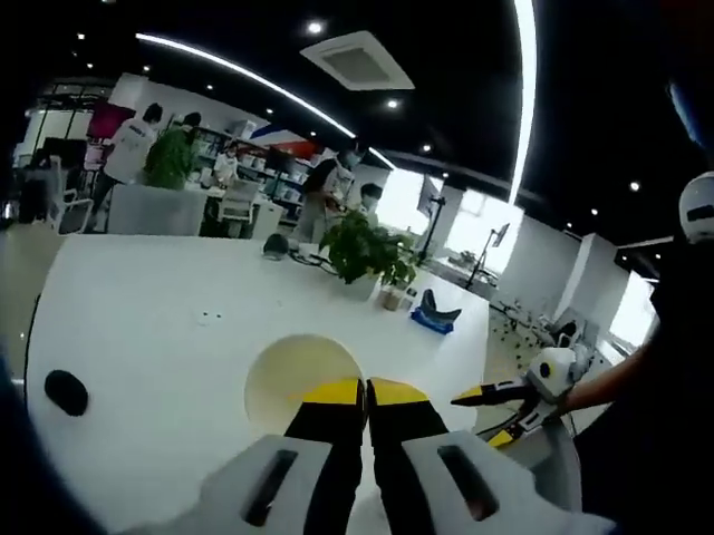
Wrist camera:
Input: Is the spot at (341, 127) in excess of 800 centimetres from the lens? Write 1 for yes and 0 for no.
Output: 0
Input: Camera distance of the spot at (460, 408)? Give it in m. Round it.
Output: About 0.44 metres.
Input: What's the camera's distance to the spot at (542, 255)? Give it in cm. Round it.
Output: About 438 centimetres.
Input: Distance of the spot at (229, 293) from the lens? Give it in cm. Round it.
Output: About 58 centimetres.
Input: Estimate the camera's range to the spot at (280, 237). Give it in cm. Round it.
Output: About 102 centimetres.
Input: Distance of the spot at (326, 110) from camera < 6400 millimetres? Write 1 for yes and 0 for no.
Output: 1
